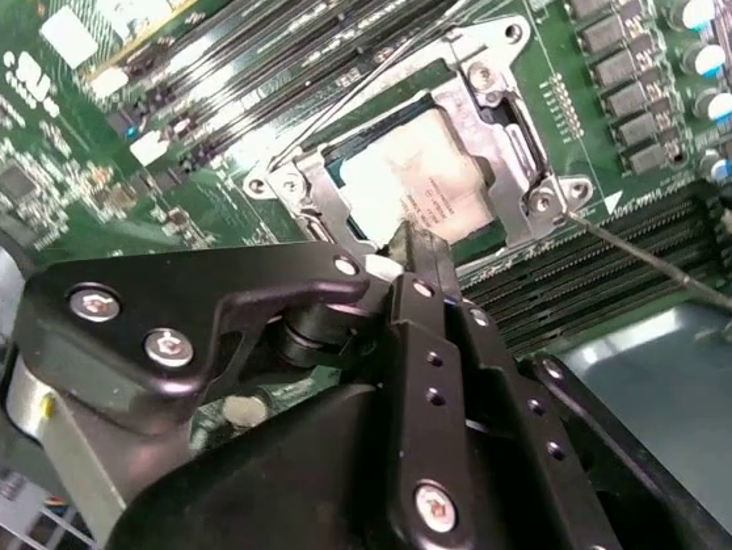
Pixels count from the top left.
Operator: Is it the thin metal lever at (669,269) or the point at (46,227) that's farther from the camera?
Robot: the point at (46,227)
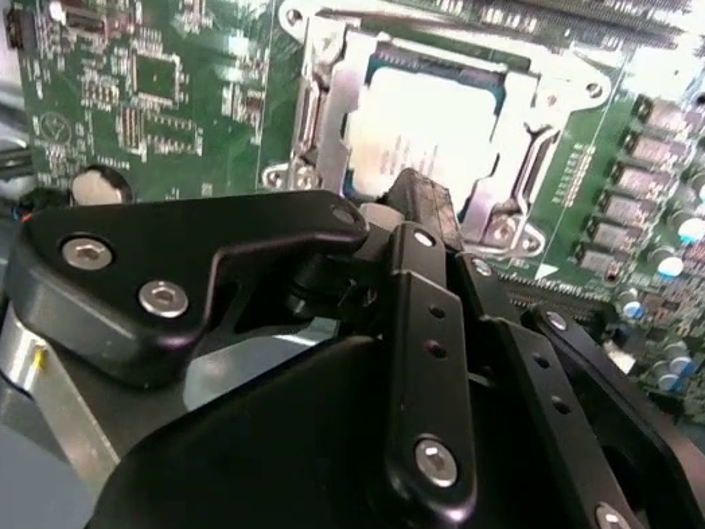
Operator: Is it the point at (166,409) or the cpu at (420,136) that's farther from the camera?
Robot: the cpu at (420,136)
